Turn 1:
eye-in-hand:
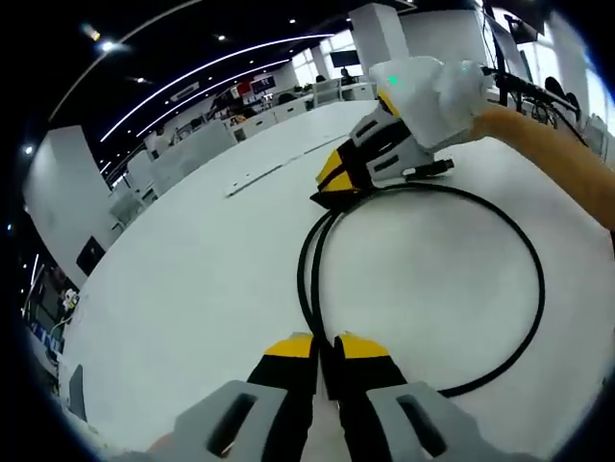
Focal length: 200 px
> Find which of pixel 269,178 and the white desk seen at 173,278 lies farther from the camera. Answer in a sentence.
Between pixel 269,178 and the white desk seen at 173,278, the greater distance from the camera belongs to pixel 269,178.
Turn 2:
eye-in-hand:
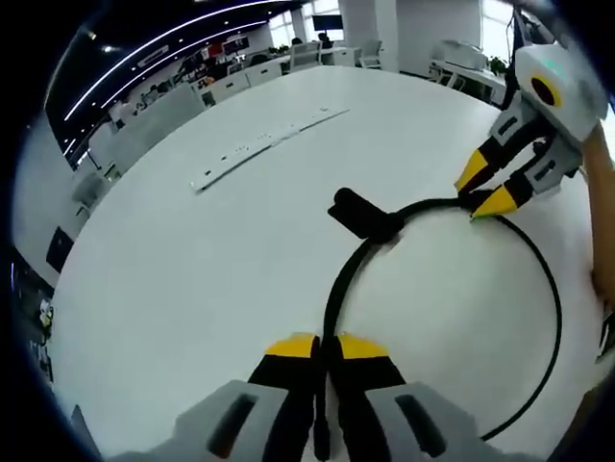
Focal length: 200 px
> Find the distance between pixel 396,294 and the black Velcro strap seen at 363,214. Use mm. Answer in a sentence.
The real-world distance between pixel 396,294 and the black Velcro strap seen at 363,214 is approximately 75 millimetres.
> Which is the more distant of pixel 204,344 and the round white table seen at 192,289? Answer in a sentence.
Seen from the camera, of pixel 204,344 and the round white table seen at 192,289 the further one is the round white table seen at 192,289.
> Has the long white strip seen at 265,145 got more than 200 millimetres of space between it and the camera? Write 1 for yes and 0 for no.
1
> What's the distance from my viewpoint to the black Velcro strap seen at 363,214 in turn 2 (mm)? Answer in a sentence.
The camera sees the black Velcro strap seen at 363,214 in turn 2 at a depth of 173 millimetres.
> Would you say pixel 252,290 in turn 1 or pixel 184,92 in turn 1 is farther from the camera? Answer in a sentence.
Out of pixel 252,290 in turn 1 and pixel 184,92 in turn 1, the one further from the camera is pixel 184,92 in turn 1.
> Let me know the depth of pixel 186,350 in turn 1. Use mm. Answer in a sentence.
The camera is separated from pixel 186,350 in turn 1 by 137 millimetres.
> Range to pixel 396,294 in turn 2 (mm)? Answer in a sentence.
From the lens, pixel 396,294 in turn 2 is about 132 millimetres away.
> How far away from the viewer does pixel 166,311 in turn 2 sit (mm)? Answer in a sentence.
Pixel 166,311 in turn 2 is at a depth of 145 millimetres.
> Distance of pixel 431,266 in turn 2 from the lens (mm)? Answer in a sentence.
Relative to the camera, pixel 431,266 in turn 2 sits at a depth of 138 millimetres.
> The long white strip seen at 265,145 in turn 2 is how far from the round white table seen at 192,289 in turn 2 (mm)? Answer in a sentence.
The round white table seen at 192,289 in turn 2 and the long white strip seen at 265,145 in turn 2 are 222 millimetres apart.
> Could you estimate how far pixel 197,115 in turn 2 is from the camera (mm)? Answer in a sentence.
By my estimate, pixel 197,115 in turn 2 is 559 millimetres from the camera.
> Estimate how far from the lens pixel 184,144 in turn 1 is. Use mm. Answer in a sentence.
The distance between the lens and pixel 184,144 in turn 1 is 728 millimetres.
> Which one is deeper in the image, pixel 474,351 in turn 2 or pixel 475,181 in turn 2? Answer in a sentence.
Out of pixel 475,181 in turn 2 and pixel 474,351 in turn 2, the one further from the camera is pixel 475,181 in turn 2.
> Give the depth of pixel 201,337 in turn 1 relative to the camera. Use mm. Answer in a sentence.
Pixel 201,337 in turn 1 has a depth from the camera of 146 millimetres.
